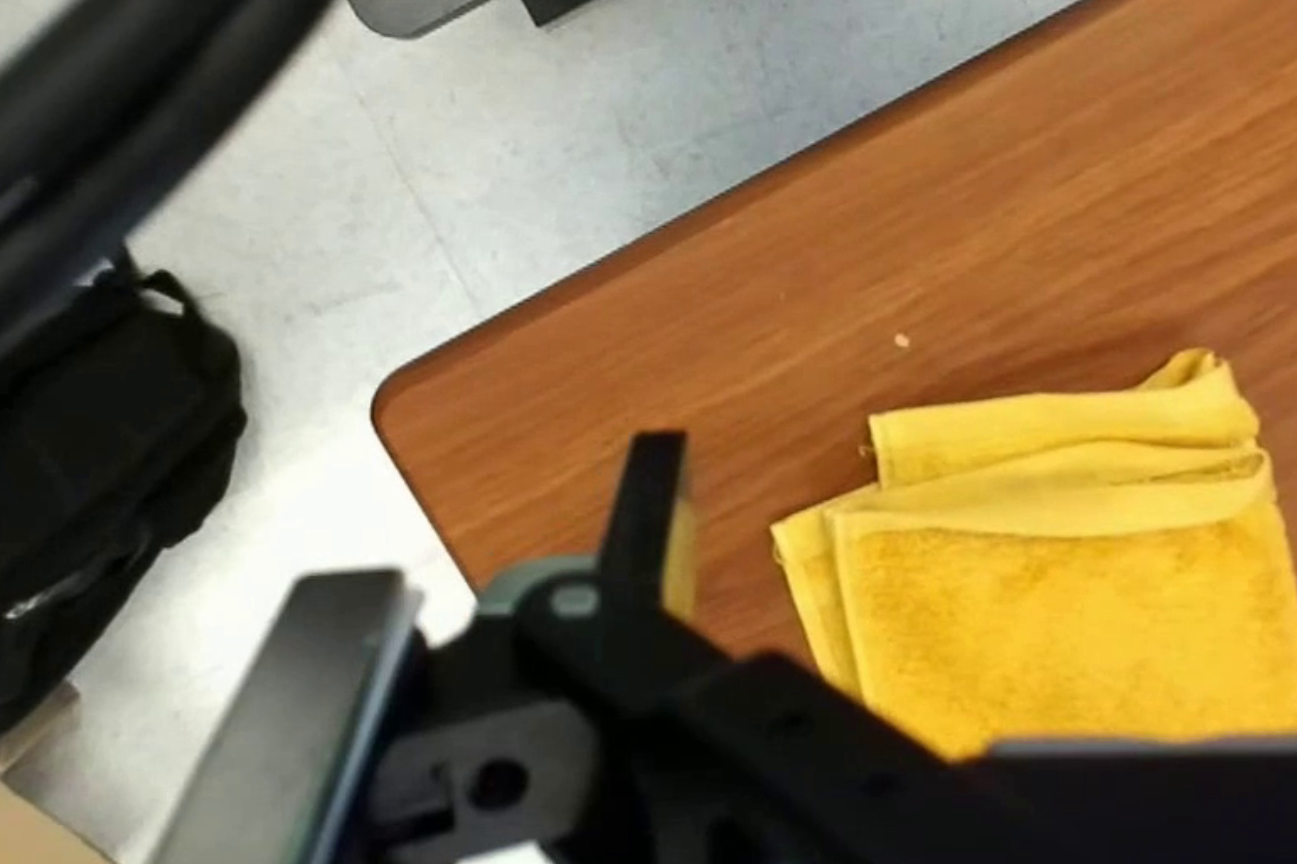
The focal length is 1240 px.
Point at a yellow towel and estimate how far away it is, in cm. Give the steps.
Position in the image: (1087, 629)
Opposite edges: (806, 635), (1286, 535)
Span in the image = sqrt((1286 - 806)^2 + (635 - 535)^2) = 490 px
Actual span: about 19.0 cm
Depth = focal length * actual span / span in the image = 1240 * 19.0 / 490 = 48.1 cm
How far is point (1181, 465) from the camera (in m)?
0.469
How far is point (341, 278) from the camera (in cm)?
113.8
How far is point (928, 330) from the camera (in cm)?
47.2
